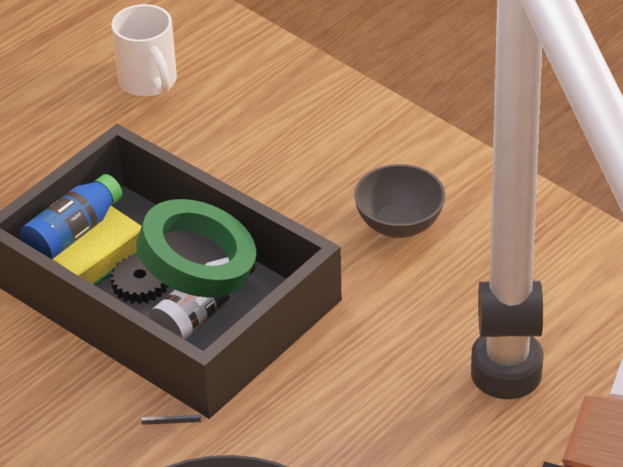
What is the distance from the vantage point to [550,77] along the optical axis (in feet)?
11.109

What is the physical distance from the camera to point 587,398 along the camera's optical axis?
155.0 cm

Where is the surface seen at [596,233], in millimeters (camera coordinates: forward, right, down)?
(2099, 293, 0)

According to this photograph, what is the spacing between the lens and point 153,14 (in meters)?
2.273

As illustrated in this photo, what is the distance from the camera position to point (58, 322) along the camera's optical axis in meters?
2.022

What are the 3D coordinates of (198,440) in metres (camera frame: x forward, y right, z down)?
(1.911, -0.106, 0.194)

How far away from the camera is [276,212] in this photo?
6.640ft

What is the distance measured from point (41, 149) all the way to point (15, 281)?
0.230m

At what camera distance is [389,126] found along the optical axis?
2.229 m

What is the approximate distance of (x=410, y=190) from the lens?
213.2 cm

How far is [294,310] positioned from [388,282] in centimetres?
13.0

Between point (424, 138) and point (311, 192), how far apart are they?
14.9cm

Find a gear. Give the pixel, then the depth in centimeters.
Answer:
[135,282], 204.1 centimeters

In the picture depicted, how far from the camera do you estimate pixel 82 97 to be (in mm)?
2277

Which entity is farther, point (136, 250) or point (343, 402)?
point (136, 250)

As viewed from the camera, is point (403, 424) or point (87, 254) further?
point (87, 254)

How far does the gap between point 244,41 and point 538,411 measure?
0.640 m

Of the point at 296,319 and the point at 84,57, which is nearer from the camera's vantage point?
the point at 296,319
